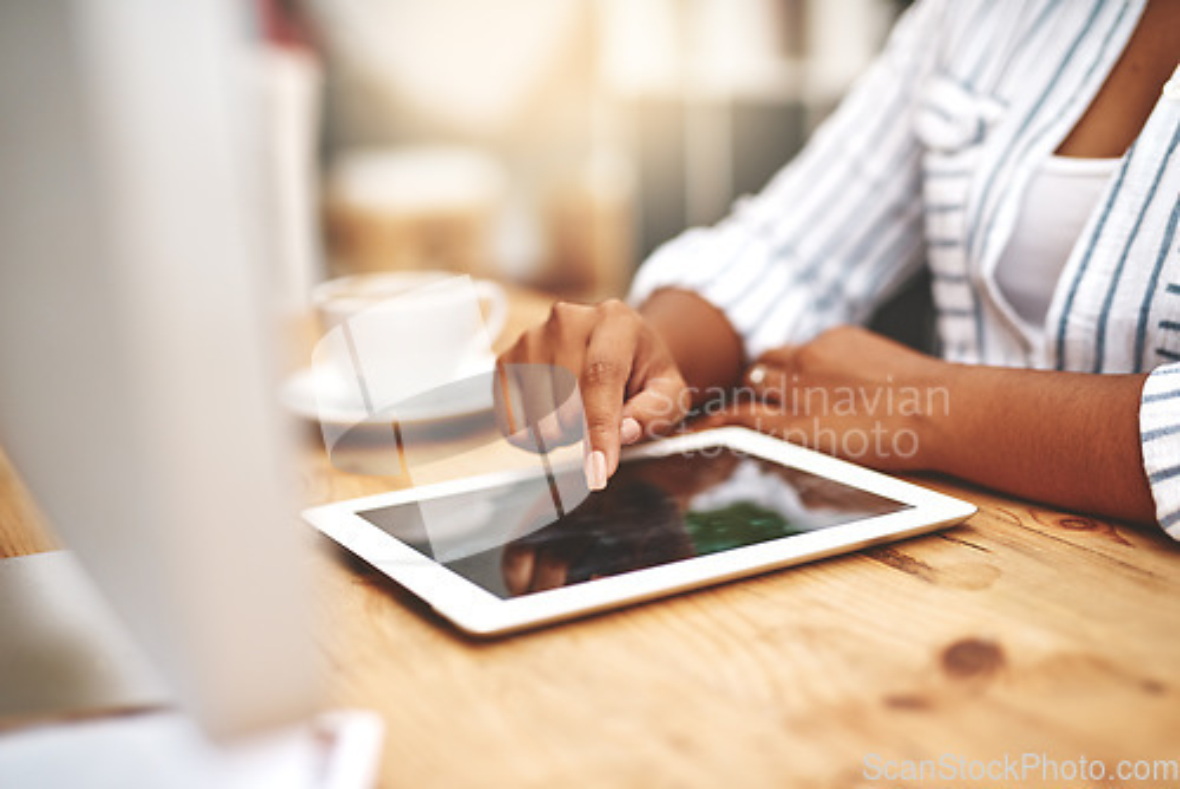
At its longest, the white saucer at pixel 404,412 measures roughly 12.2 centimetres.
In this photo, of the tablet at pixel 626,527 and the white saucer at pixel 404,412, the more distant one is the white saucer.
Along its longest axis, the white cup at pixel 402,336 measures 11.7 centimetres.
